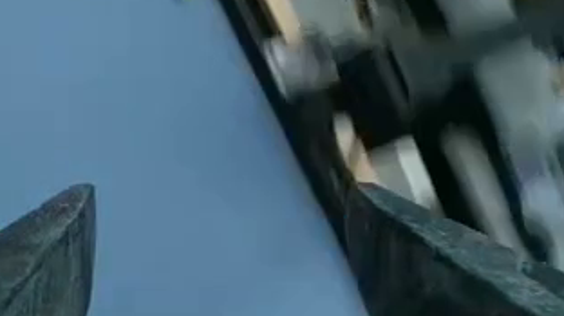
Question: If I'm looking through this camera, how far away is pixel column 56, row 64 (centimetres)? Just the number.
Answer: 42.2

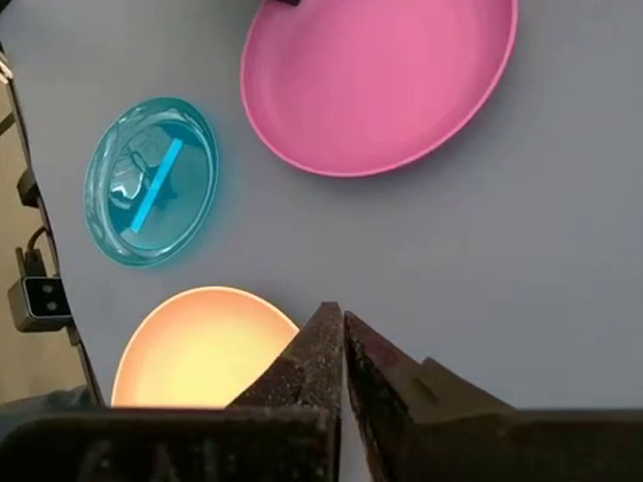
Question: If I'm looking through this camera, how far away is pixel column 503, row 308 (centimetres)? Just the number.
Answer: 27.0

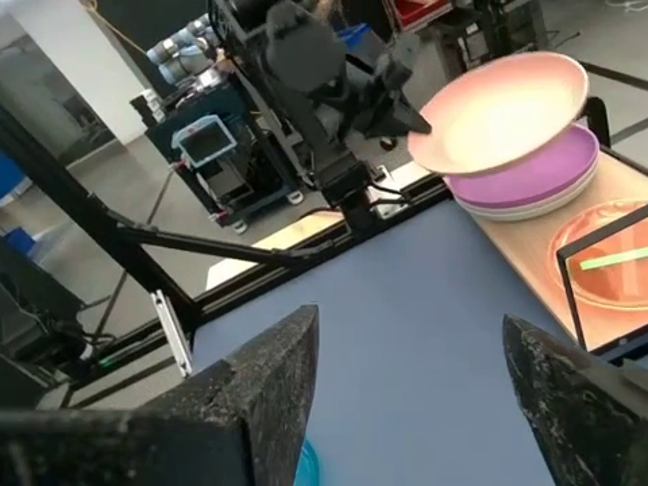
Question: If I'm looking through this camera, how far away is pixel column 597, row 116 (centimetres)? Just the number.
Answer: 68.6

